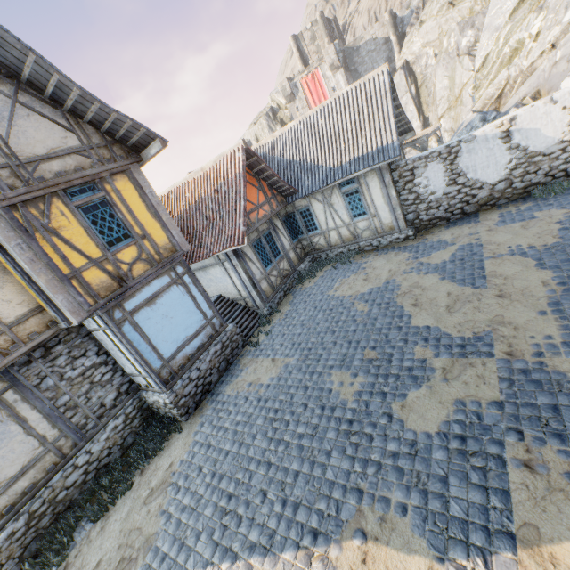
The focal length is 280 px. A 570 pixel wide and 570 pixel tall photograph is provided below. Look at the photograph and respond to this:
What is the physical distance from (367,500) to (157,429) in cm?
641

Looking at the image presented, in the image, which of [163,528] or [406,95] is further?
[406,95]

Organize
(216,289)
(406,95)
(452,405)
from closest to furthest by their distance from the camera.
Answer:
(452,405) → (216,289) → (406,95)

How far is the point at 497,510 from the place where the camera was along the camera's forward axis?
3781 millimetres

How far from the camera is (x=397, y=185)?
1162cm

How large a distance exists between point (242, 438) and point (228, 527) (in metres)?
1.81

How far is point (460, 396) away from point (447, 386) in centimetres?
30

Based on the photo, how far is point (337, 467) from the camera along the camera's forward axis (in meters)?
5.23

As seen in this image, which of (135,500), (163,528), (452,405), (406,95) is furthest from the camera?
(406,95)

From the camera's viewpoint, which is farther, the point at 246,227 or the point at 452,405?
the point at 246,227

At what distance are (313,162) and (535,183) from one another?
8443mm

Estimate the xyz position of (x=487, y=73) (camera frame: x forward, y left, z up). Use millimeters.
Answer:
(23719, -16863, 17604)

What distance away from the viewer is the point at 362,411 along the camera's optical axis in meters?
6.00

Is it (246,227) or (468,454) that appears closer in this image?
(468,454)

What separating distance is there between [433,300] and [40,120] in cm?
1109

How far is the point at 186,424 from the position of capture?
826 centimetres

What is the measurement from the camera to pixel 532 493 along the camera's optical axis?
377 cm

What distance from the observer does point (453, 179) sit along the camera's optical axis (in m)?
11.1

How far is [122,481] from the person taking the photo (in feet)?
23.8

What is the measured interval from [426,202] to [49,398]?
14.1 meters

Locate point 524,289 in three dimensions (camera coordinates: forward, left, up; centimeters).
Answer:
(688, -577, -10)

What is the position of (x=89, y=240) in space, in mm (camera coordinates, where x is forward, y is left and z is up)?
(7391, 5070, 1166)

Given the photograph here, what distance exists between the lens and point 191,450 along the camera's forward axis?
7.28 metres
